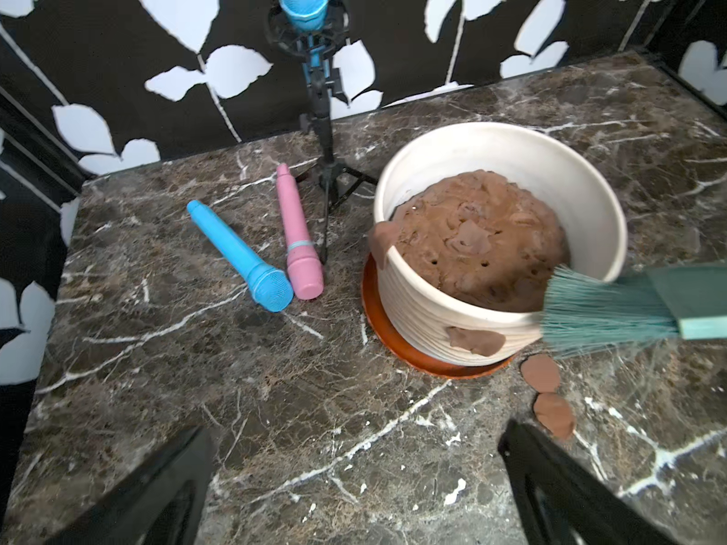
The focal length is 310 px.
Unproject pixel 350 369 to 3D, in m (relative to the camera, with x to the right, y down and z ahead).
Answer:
(-0.016, 0.110, 0.375)

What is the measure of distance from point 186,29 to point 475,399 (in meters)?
0.608

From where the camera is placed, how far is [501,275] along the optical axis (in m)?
0.296

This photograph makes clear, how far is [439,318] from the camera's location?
0.799ft

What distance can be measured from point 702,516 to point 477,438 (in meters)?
0.206

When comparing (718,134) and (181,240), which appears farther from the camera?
(718,134)

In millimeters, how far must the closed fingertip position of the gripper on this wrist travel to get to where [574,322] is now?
157

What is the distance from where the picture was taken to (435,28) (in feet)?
1.729

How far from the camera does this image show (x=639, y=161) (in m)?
0.500

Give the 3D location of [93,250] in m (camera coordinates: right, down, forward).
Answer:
(-0.426, -0.032, 0.472)

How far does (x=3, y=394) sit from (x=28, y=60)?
1.373 feet

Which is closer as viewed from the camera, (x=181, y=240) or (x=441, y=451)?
(x=441, y=451)

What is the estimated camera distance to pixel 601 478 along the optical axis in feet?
1.041

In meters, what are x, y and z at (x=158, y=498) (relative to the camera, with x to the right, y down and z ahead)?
(-0.049, 0.050, 0.073)

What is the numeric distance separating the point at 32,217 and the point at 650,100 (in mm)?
1065

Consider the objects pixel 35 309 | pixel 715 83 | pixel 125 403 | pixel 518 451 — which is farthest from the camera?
pixel 715 83

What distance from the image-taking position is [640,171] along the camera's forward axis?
1.606 ft

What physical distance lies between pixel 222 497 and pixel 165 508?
313mm

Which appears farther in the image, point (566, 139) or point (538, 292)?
point (566, 139)

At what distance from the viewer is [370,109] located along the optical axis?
24.43 inches

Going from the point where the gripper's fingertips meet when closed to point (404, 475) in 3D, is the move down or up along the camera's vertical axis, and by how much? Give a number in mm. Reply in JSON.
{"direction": "down", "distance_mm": 150}

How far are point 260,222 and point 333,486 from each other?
0.350 meters

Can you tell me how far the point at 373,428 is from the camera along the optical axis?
34.5cm

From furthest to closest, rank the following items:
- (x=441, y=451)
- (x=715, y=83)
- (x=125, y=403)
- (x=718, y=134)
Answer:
(x=715, y=83) > (x=718, y=134) > (x=125, y=403) > (x=441, y=451)

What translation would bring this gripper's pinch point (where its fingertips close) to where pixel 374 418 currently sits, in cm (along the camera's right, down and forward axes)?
(1.4, 10.6, 25.4)

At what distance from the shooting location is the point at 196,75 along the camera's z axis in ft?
1.578

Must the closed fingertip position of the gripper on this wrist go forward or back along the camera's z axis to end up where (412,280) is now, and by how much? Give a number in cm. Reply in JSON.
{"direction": "forward", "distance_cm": 13.7}
